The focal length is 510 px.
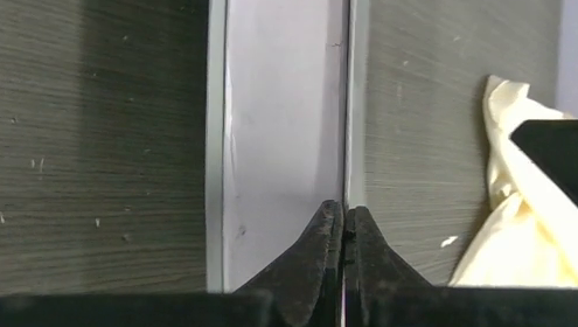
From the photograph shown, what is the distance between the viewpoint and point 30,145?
0.200m

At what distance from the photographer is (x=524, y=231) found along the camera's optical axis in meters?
0.478

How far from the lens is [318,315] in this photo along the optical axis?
0.073 metres

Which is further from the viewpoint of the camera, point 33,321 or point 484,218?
point 484,218

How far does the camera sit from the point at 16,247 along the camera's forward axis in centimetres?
19.9

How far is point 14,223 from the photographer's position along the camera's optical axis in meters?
0.198

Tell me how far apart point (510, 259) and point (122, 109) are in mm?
395

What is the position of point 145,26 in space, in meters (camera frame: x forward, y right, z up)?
(0.230, -0.062, 0.061)

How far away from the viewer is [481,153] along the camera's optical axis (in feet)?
1.557

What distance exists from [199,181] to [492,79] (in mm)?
341

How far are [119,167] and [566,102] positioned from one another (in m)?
0.622

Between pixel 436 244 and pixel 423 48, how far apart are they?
0.164 m

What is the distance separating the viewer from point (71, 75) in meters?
0.210

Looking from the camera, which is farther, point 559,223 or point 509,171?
point 559,223

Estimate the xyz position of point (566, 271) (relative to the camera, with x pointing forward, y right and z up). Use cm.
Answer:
(50.7, 29.7, -11.6)

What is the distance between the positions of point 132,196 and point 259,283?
6.03 inches

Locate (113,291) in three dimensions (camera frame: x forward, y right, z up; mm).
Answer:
(225, -74, -55)

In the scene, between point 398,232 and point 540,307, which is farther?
point 398,232

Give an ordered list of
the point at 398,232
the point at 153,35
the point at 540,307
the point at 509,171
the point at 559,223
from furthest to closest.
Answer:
the point at 559,223 > the point at 509,171 > the point at 398,232 > the point at 153,35 > the point at 540,307

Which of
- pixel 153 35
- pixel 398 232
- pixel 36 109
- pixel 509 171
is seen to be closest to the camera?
pixel 36 109

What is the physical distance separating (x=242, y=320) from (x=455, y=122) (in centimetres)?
43.2

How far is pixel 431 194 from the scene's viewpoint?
16.14 inches

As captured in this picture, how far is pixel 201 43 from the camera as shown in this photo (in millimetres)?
250
